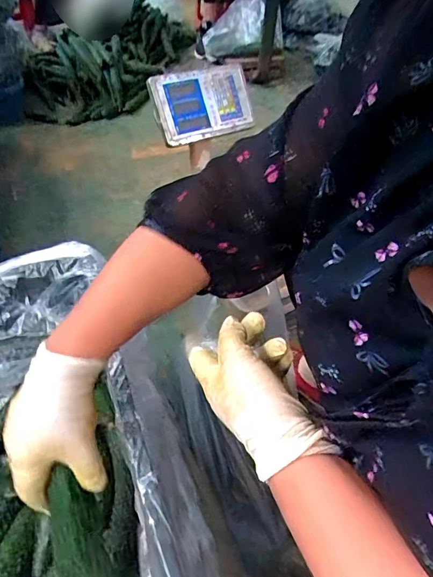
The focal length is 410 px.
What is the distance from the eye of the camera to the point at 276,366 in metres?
0.364

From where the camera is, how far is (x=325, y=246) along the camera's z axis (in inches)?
11.14

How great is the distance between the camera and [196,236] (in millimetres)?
356

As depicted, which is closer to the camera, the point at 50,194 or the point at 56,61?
the point at 50,194

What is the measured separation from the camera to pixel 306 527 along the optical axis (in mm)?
246

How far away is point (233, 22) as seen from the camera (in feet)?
7.216

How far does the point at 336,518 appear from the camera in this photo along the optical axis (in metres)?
0.243

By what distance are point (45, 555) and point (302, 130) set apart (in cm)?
50.2

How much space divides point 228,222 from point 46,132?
1.569 metres

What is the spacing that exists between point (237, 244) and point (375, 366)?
0.525 ft

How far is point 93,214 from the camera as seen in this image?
151.5cm

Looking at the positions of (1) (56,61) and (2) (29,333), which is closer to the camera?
(2) (29,333)

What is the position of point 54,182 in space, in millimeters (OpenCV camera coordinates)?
(-556, -362, 1398)

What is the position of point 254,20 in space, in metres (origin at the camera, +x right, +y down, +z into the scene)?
(0.186, -1.300, 1.974)

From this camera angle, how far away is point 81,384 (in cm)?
34.3

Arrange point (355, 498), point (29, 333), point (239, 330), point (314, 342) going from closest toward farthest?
point (355, 498), point (314, 342), point (239, 330), point (29, 333)

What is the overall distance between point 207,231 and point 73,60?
76.19 inches

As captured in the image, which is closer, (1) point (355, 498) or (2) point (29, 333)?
(1) point (355, 498)

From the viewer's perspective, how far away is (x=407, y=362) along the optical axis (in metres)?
0.213

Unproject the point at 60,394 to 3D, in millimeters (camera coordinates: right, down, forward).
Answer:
(-127, 86, 332)

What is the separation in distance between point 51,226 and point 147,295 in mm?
1223

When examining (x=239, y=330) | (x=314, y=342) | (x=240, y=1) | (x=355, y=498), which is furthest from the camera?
(x=240, y=1)

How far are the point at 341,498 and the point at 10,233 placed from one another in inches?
55.61
